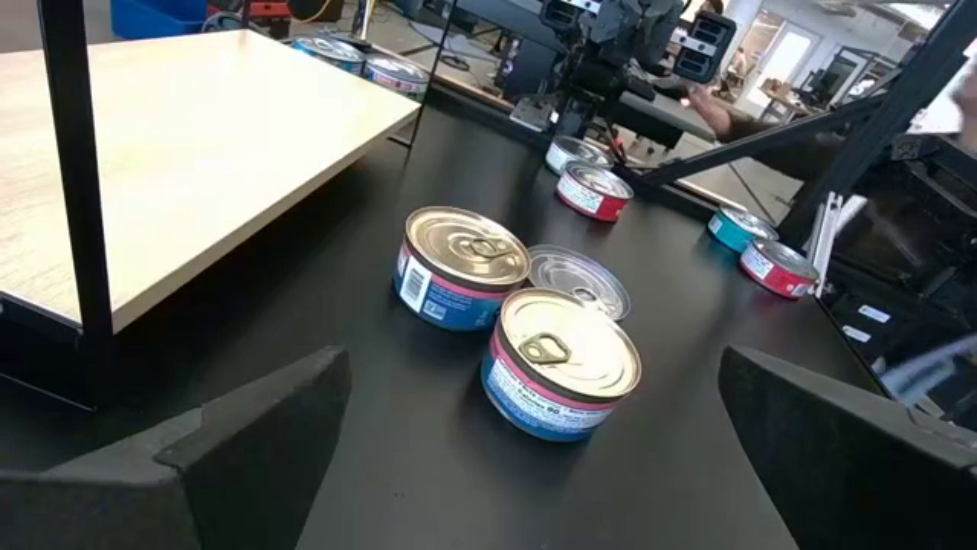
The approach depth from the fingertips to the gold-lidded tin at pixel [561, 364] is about 143 mm.
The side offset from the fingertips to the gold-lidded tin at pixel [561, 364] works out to 27 mm to the right.
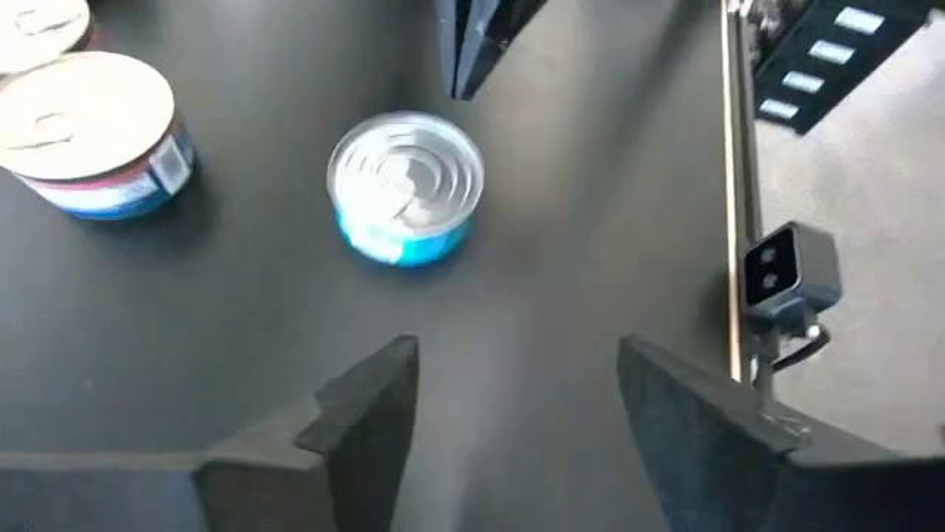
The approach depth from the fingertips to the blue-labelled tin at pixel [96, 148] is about 145 mm.
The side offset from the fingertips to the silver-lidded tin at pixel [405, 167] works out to 50 mm to the left.
